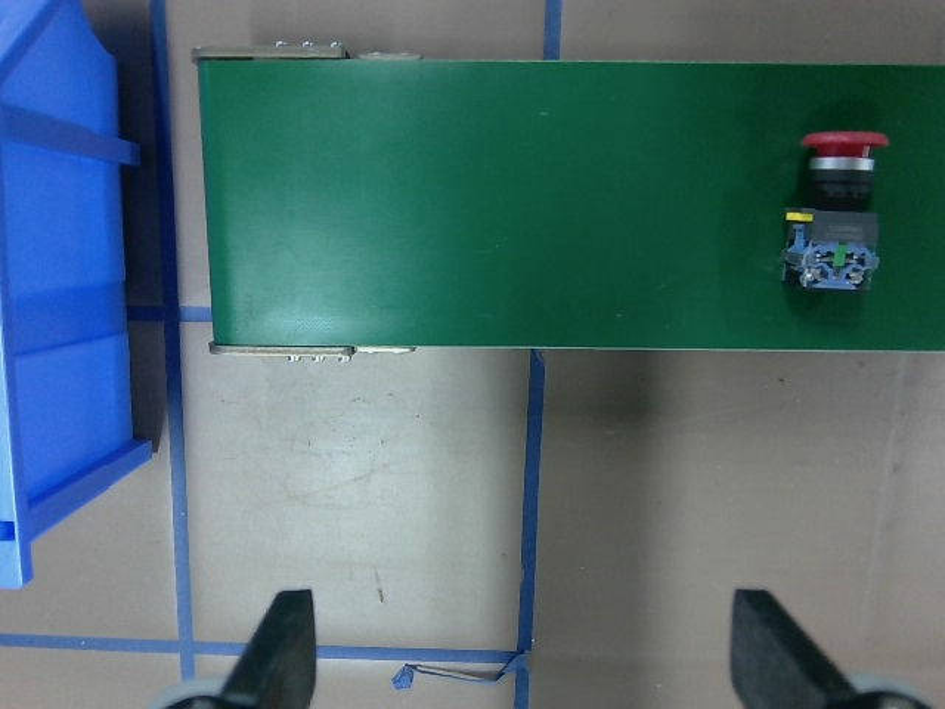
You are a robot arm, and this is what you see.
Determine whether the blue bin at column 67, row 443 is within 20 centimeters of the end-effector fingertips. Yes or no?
no
